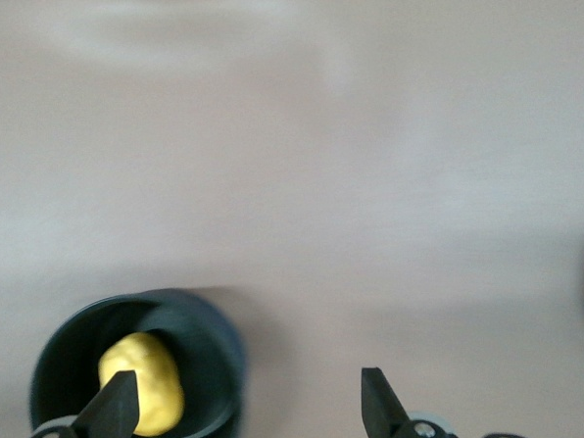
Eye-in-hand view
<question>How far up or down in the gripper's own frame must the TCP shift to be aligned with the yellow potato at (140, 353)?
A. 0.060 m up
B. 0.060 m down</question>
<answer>B</answer>
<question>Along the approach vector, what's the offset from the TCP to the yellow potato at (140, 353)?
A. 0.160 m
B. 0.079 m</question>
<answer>A</answer>
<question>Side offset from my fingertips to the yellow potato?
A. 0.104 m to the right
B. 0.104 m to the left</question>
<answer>B</answer>
